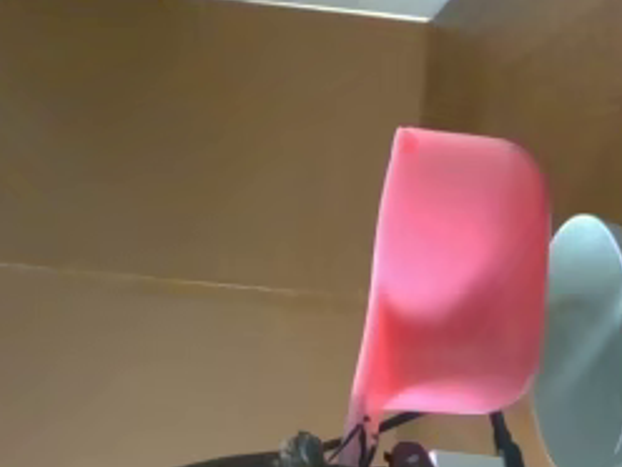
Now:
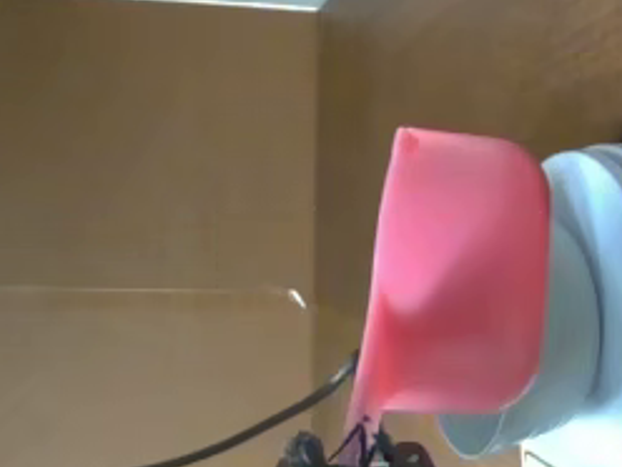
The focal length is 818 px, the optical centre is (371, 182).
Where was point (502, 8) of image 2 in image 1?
out of view
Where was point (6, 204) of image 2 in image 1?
[118, 194]
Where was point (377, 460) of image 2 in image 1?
on the gripper
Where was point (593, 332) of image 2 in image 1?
out of view
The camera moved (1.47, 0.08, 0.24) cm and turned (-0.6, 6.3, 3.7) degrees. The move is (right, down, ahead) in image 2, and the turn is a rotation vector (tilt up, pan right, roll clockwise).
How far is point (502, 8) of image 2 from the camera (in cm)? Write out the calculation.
In image 1: out of view, so can't triangulate
Depth ≈ 55.6 cm
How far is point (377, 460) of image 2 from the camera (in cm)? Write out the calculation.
In image 1: it moves with the camera, so can't triangulate
Depth ≈ 8.5 cm
